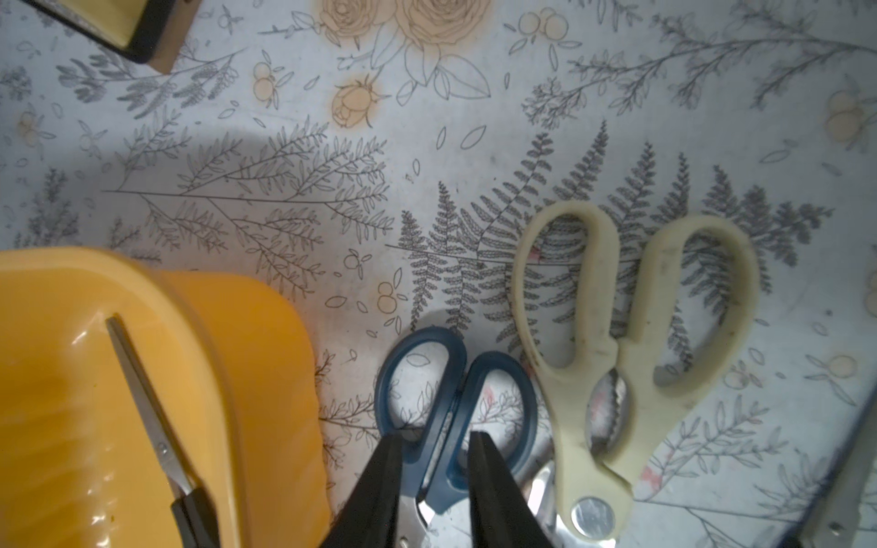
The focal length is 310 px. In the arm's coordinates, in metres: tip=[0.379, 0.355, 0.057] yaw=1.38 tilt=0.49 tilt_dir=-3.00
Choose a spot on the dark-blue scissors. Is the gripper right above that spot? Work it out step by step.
Dark-blue scissors: at (459, 375)
Where the gripper would land: (449, 405)
Error right in the image ≈ 0.004 m
Error up in the image ≈ 0.012 m
Image right, in the arm's axes = (cos(yaw), sin(yaw)) = (cos(1.38), sin(1.38)) = (0.190, 0.982)
Image up, in the arm's axes = (-sin(yaw), cos(yaw)) = (-0.982, 0.190)
Move = error right · image right + error up · image up = 0.004 · (0.190, 0.982) + 0.012 · (-0.982, 0.190) = (-0.011, 0.006) m
New position = tip + move = (0.379, 0.355) + (-0.011, 0.006) = (0.368, 0.361) m
Distance to move = √((-0.011)² + 0.006²) = 0.013 m
Lined up (within 0.02 m)? 0.013 < 0.02, so yes
